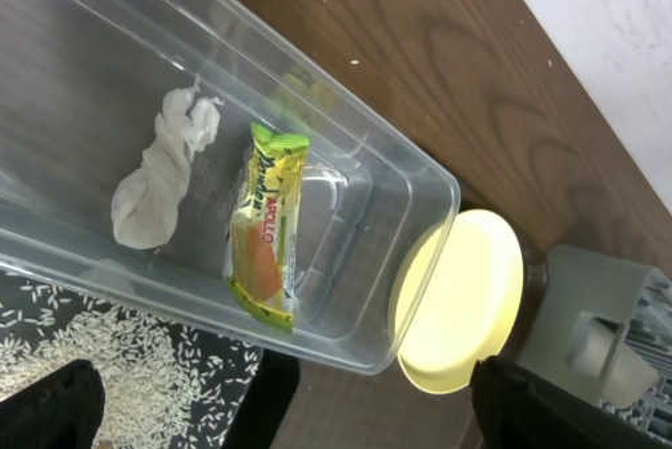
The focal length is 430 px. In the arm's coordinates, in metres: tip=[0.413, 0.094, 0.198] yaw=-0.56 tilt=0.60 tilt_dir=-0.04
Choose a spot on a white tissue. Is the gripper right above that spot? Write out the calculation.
White tissue: at (149, 195)
Going straight down, the gripper lands at: (123, 241)
Gap right in the picture ~ 0.015 m
Gap up in the picture ~ 0.025 m
Picture right, in the arm's axes = (cos(yaw), sin(yaw)) = (cos(-0.56), sin(-0.56)) = (0.847, -0.531)
Picture up, in the arm's axes = (-sin(yaw), cos(yaw)) = (0.531, 0.847)
Move = gap right * picture right + gap up * picture up = 0.015 * (0.847, -0.531) + 0.025 * (0.531, 0.847) = (0.026, 0.013) m
Target = tip + move = (0.413, 0.094) + (0.026, 0.013) = (0.439, 0.107) m
Length of the move = sqrt(0.026**2 + 0.013**2) = 0.029 m
Lined up (within 0.02 m)? 0.029 >= 0.02, so no
